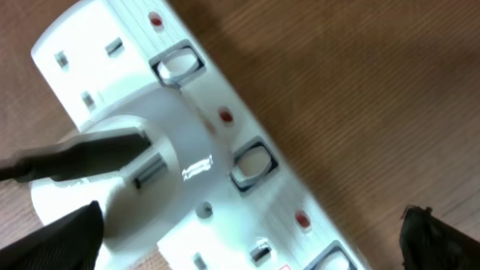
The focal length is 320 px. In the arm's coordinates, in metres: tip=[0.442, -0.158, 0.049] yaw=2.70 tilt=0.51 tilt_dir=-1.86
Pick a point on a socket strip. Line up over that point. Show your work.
Socket strip: pixel (258, 234)
Going straight down, the gripper lands at: (259, 199)
Error right in the picture ≈ -0.001 m
Error up in the picture ≈ -0.014 m
Picture right, in the arm's axes = (cos(yaw), sin(yaw)) = (cos(2.70), sin(2.70)) = (-0.904, 0.427)
Picture up, in the arm's axes = (-sin(yaw), cos(yaw)) = (-0.427, -0.904)
Move = error right × picture right + error up × picture up = -0.001 × (-0.904, 0.427) + (-0.014) × (-0.427, -0.904) = (0.007, 0.012) m
Target = tip + move = (0.442, -0.158) + (0.007, 0.012) = (0.449, -0.146) m
Length of the move = √(0.007² + 0.012²) = 0.014 m
Lined up already (within 0.02 m)? 0.014 < 0.02, so yes
